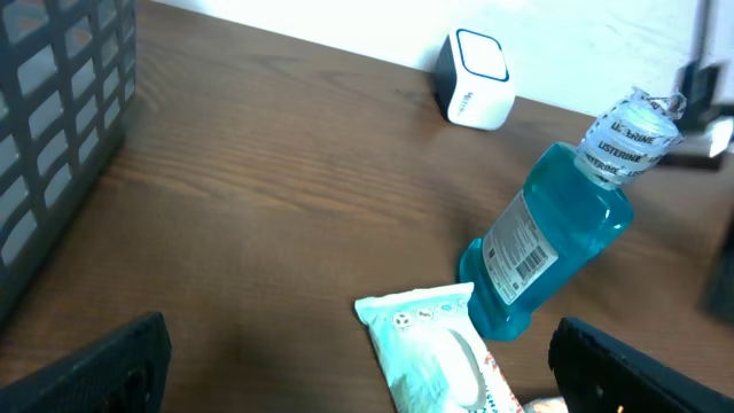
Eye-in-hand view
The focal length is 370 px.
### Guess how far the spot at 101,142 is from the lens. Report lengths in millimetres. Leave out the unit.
241

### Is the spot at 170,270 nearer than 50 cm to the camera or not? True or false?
true

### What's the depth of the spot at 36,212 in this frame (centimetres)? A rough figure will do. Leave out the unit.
18

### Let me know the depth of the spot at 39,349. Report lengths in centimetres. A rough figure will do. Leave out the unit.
19

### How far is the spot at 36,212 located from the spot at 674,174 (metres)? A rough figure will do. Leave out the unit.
0.79

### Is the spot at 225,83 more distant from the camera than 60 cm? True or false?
false

